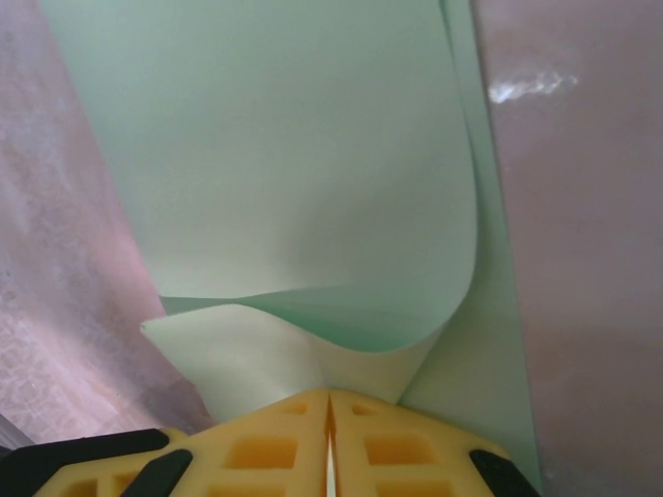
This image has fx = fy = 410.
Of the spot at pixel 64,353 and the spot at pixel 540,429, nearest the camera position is the spot at pixel 540,429.
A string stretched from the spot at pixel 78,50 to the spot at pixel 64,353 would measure 16 cm.
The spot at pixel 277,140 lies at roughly 7 cm from the camera.
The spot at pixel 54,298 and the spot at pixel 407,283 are 17 cm apart.
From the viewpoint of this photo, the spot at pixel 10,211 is 17 cm away.
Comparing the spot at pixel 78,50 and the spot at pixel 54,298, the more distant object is the spot at pixel 54,298.
